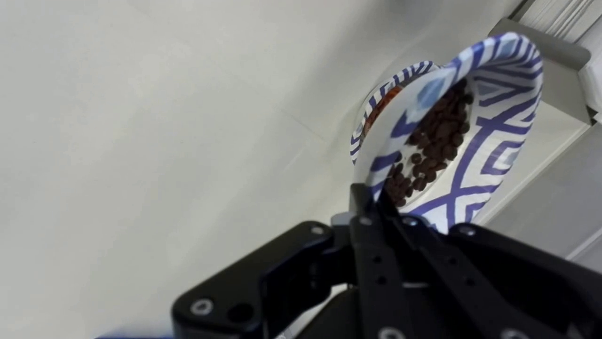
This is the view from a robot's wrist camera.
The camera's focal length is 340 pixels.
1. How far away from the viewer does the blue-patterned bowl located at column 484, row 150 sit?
about 205 mm
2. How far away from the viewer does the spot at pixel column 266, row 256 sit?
about 105 mm
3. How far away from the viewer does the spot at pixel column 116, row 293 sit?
about 378 mm
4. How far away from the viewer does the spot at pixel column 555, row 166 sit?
about 501 mm
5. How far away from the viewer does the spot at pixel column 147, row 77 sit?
about 259 mm
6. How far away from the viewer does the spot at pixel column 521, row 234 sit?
about 549 mm
